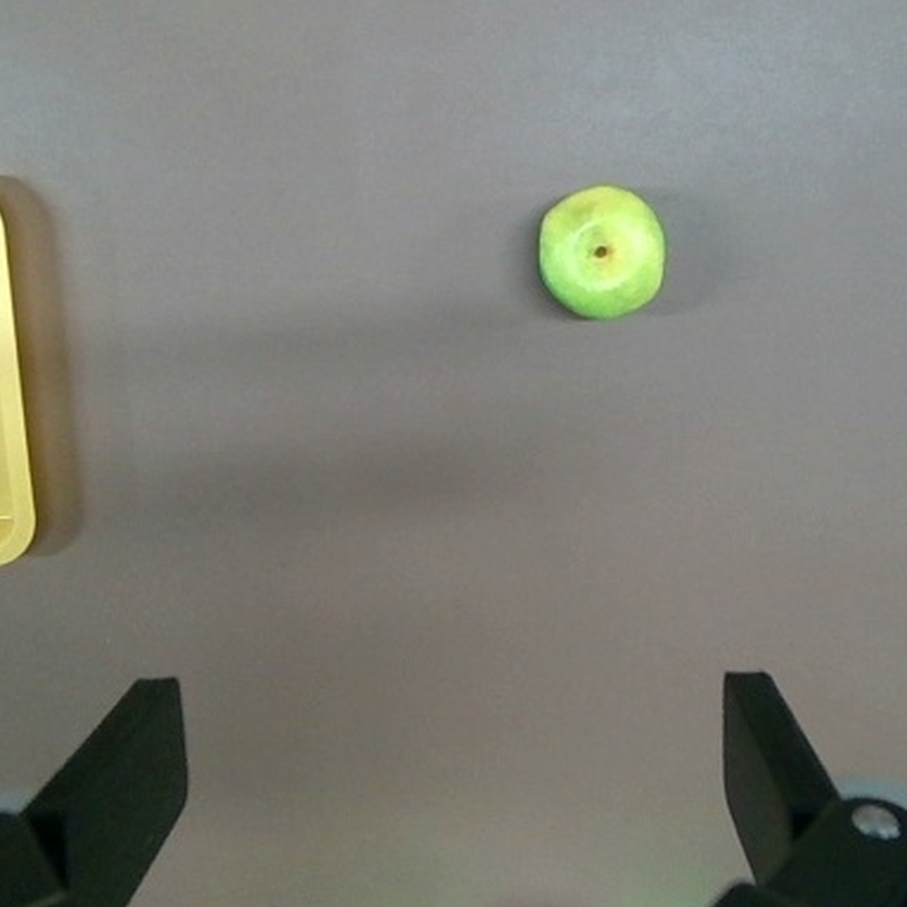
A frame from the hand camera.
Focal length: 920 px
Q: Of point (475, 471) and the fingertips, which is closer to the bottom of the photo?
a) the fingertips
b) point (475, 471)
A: a)
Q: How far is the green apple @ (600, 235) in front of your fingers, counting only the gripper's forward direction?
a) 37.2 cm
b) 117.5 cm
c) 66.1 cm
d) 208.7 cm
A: a)
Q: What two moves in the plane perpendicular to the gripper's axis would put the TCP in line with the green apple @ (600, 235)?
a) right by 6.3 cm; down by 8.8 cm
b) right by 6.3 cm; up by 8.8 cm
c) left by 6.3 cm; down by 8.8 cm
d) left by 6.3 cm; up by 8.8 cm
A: b)
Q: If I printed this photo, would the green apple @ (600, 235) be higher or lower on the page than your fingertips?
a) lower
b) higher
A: b)
